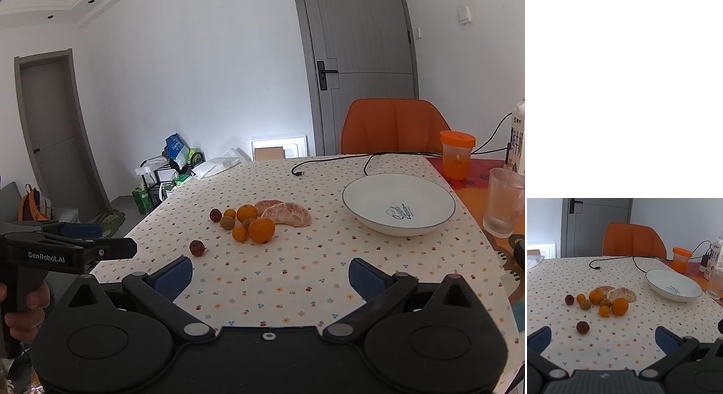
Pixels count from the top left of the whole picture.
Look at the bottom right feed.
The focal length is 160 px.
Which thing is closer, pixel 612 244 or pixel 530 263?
pixel 530 263

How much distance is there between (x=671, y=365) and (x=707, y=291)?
60.7cm

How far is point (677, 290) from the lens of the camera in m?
0.548

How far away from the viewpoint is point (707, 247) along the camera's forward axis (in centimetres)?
104.3

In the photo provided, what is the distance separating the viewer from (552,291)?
41.8 cm

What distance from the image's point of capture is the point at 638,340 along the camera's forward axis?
0.318 m

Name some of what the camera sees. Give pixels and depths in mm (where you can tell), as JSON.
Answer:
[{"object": "milk carton", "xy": [719, 255], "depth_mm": 649}, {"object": "large orange", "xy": [619, 307], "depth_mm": 365}, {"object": "tabletop", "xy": [627, 267], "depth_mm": 673}, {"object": "white bowl", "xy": [656, 281]}]

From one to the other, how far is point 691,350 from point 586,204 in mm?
1949

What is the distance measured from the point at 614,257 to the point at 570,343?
22.89 inches

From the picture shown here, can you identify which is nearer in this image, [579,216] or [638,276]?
[638,276]

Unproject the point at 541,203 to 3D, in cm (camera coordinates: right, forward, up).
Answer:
(-91.4, 136.4, 105.0)

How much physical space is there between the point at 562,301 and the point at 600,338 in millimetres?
157

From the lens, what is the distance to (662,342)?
130mm

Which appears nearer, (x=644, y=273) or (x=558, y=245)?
(x=644, y=273)

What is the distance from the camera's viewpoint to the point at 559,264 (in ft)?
1.969

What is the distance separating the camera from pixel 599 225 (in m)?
1.818

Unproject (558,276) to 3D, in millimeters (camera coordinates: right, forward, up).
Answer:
(-229, 509, 70)

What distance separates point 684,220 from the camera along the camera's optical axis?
1.184 metres
